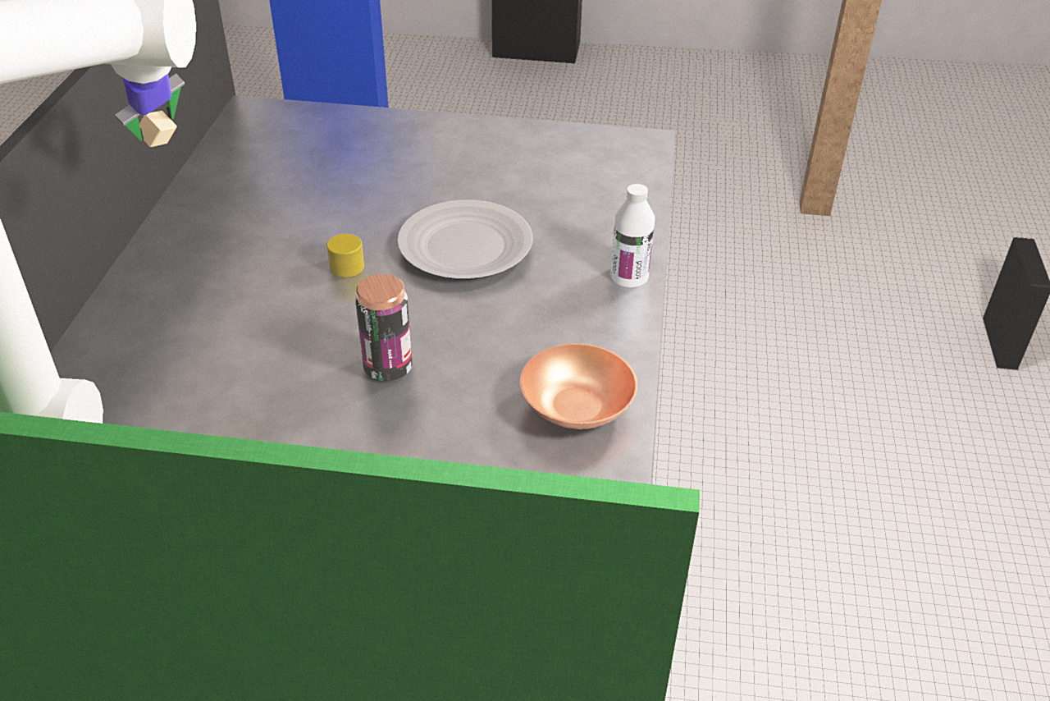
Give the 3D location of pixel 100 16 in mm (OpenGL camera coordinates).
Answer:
(-433, 340, -1095)

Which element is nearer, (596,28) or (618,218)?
(618,218)

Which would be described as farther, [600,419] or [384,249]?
[384,249]

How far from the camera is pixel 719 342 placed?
9.227 ft

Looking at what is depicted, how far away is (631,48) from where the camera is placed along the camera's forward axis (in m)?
4.095

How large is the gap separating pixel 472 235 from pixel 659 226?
0.313 m

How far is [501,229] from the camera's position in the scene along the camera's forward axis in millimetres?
1779

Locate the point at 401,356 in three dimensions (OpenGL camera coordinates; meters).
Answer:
(-0.171, -0.009, -1.486)

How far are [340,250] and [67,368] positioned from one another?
428 mm

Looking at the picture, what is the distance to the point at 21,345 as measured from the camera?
3.507 feet

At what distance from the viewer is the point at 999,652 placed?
6.955 ft

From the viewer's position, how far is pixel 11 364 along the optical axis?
3.516 ft

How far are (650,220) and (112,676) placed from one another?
985 mm

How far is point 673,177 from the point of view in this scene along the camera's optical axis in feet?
11.190

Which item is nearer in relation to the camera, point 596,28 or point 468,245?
point 468,245

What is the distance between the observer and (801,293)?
2.973 m

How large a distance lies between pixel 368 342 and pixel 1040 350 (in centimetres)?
205.7

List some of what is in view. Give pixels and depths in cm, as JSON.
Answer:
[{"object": "jar", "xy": [384, 327], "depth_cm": 143.8}, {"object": "cylinder", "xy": [345, 255], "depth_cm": 166.0}]
